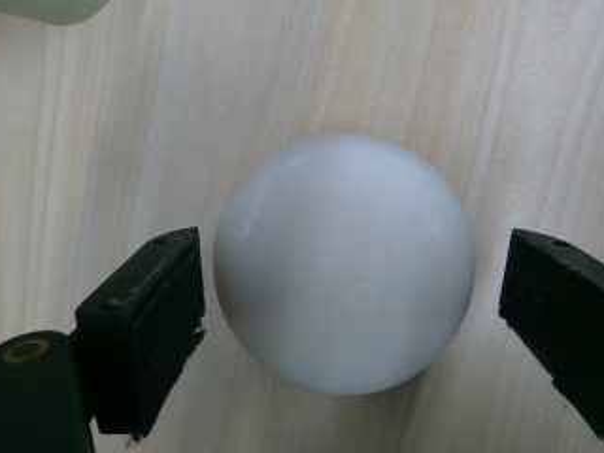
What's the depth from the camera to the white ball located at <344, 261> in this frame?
96 millimetres

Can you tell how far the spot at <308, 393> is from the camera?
139 millimetres

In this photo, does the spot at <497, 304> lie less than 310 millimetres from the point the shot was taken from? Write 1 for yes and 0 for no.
1

